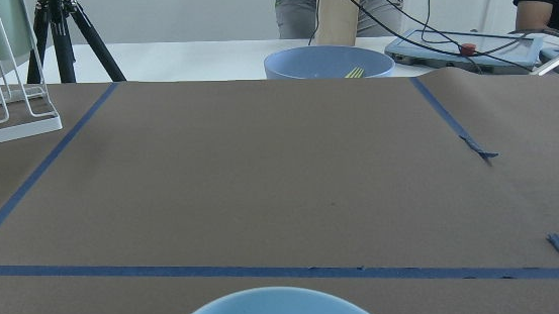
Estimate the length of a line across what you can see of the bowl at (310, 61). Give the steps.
True size ~ 19.7 cm
Edge pixels: (264, 62), (393, 62)
Size in pixels = 393 - 264 = 129 px
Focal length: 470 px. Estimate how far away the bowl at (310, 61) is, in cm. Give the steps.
Distance from the camera = focal length * true size / size in pixels = 470 * 19.7 / 129 = 71.8 cm
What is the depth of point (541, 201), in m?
0.359
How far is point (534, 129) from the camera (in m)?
0.469
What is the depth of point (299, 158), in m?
0.434
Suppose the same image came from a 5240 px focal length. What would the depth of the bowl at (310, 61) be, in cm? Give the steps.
Distance from the camera = focal length * true size / size in pixels = 5240 * 19.7 / 129 = 800.2 cm
